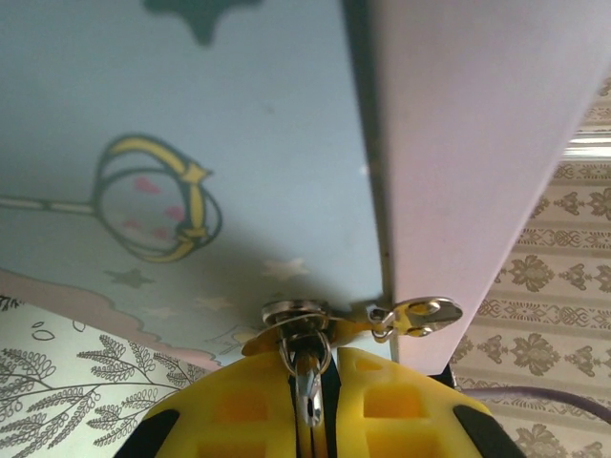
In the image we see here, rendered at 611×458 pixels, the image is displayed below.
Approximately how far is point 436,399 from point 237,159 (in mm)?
55

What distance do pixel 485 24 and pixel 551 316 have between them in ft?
2.449

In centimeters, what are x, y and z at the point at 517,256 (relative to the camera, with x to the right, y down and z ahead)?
(38.7, 4.9, 68.4)

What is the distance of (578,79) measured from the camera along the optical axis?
3.5 centimetres

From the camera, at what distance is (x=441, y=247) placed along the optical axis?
0.056 meters

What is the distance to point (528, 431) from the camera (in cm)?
58.7

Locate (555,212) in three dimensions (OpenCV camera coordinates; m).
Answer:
(0.465, -0.033, 0.695)

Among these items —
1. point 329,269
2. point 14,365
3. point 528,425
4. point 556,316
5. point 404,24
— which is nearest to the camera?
point 404,24

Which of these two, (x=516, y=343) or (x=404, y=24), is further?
(x=516, y=343)

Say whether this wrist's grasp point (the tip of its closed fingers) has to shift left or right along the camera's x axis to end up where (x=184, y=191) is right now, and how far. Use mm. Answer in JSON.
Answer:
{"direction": "left", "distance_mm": 17}

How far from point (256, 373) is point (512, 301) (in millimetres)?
700

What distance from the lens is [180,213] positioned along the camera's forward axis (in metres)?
0.049

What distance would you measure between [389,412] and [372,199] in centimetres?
4.6

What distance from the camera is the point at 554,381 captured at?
602 mm

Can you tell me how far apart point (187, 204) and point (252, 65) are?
0.069ft

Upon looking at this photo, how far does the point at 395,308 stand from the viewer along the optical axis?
7.1cm

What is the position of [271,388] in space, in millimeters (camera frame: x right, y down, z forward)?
(-7, 30, 71)

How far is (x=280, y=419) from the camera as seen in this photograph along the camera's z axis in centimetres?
6.1

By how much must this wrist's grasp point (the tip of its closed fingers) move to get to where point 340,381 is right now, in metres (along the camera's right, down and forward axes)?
(0.004, -0.004, -0.020)

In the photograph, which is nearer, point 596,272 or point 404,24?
point 404,24

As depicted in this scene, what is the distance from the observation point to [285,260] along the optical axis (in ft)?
0.191

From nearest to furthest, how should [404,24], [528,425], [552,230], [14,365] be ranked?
1. [404,24]
2. [14,365]
3. [528,425]
4. [552,230]

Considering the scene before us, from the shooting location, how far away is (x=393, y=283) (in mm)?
64

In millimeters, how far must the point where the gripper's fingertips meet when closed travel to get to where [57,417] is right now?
72

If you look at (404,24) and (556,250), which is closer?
(404,24)

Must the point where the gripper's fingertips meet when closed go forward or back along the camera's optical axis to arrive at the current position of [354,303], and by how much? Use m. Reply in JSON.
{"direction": "back", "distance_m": 0.024}

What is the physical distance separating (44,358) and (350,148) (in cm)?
10.0
